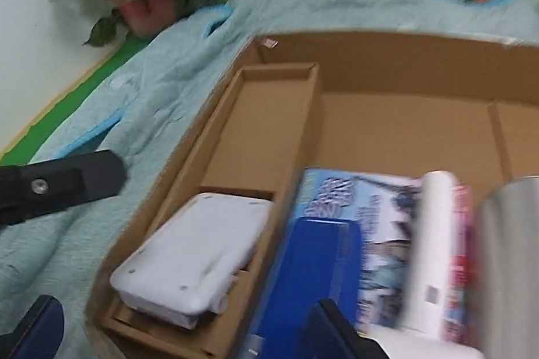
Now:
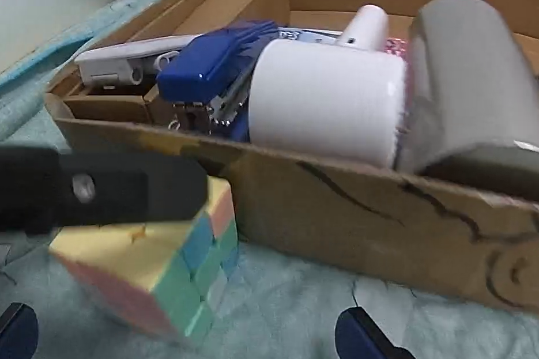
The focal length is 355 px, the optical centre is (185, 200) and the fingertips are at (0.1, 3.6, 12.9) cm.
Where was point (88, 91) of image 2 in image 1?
[131, 313]
